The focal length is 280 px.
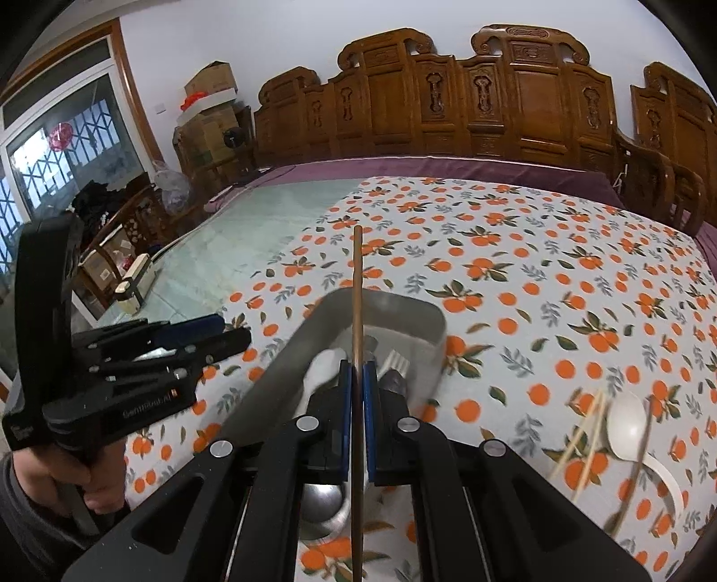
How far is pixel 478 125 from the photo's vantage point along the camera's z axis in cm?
90.9

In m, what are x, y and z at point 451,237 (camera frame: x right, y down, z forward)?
(0.140, -0.096, 0.386)

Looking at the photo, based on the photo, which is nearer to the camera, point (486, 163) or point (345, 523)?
point (345, 523)

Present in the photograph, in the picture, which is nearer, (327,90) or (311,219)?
(311,219)

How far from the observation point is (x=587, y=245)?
0.302m

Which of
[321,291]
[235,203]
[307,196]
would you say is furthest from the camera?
[235,203]

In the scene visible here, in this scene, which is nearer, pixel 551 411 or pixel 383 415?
pixel 383 415

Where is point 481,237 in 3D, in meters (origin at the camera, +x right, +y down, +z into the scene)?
(0.184, -0.095, 0.371)

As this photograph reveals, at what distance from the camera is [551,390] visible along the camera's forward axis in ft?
0.624

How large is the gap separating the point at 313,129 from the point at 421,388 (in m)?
1.611

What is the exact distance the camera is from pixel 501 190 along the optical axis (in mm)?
470

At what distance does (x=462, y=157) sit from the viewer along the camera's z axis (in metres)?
1.026

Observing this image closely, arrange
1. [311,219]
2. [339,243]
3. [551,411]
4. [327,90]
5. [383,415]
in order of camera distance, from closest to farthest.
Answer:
[383,415]
[551,411]
[339,243]
[311,219]
[327,90]

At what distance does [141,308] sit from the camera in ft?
1.644

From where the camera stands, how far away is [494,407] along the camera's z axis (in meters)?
0.199

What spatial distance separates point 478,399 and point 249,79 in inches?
88.17

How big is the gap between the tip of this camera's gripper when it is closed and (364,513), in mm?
126

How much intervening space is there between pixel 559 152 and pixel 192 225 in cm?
209.8

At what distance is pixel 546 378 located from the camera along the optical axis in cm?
19.9

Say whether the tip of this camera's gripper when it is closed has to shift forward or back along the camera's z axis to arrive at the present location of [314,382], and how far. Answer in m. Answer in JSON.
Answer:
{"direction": "forward", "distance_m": 0.106}

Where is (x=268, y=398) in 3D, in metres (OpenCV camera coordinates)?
(-0.078, 0.085, 0.224)

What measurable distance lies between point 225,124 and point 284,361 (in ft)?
6.572

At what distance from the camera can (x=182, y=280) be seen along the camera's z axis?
0.529m

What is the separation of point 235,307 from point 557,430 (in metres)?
0.423

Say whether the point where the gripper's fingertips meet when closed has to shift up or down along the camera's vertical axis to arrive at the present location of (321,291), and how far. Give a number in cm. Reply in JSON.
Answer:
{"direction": "up", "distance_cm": 5.0}

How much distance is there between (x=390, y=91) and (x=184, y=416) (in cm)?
142.8

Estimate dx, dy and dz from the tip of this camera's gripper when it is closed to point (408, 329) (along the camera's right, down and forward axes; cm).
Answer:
(4.9, -1.0, 13.8)
